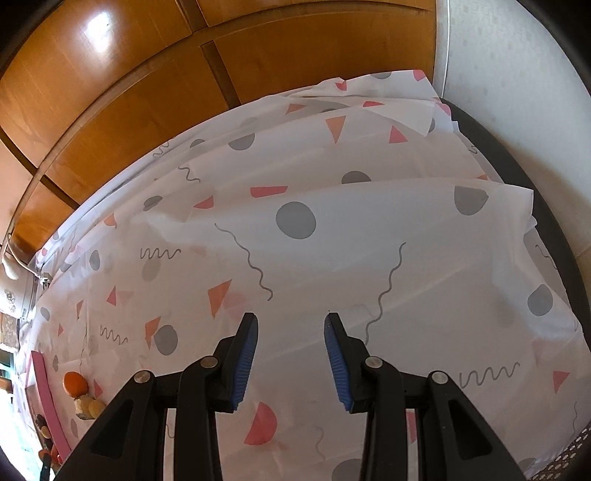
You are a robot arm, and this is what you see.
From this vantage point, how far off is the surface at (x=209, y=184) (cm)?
Approx. 22.9 centimetres.
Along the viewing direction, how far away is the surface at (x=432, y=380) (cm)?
Approx. 6.1 centimetres.
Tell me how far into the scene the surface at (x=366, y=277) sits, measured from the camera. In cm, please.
Approx. 16.2 centimetres.
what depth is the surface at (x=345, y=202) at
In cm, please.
Approx. 15.3 centimetres.
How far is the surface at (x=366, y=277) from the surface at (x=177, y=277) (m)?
Approx. 0.175 metres.
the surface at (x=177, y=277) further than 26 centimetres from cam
Nope.
